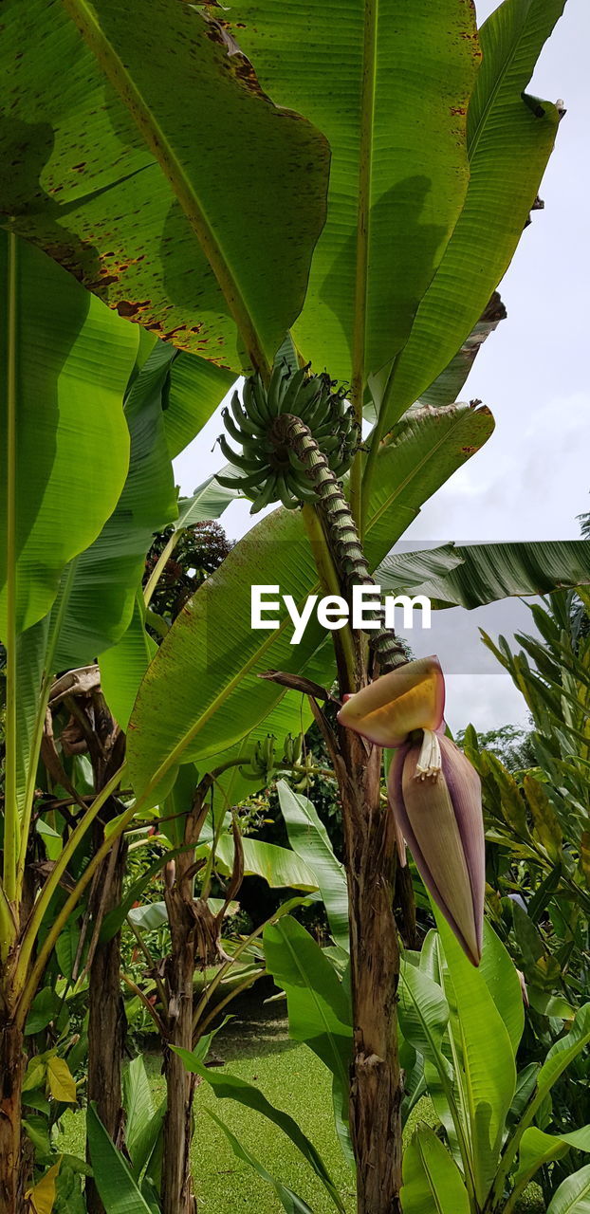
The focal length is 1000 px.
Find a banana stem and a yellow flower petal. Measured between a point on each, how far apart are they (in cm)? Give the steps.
Banana stem: pixel (340, 529), depth ≈ 187.6 cm
Yellow flower petal: pixel (397, 703), depth ≈ 159.9 cm
Difference across the image ≈ 30.8 cm
Depth difference = 187.6 - 159.9 = 27.7 cm
Distance = sqrt(difference across the image^2 + depth difference^2) = sqrt(30.8^2 + 27.7^2) = 41.4 cm
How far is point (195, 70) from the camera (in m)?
2.678
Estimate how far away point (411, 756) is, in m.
1.660
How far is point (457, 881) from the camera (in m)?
1.669
